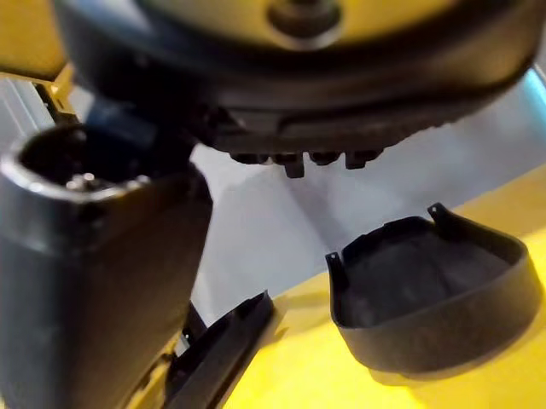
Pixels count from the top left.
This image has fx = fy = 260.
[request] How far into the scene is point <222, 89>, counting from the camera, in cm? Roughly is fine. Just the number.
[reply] 5
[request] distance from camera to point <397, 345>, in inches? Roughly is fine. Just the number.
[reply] 6
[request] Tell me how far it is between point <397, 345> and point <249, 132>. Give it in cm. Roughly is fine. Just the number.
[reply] 16
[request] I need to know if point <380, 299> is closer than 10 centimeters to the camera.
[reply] no
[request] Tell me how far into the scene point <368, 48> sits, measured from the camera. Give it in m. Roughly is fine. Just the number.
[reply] 0.05
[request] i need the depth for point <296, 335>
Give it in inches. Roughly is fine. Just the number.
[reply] 11
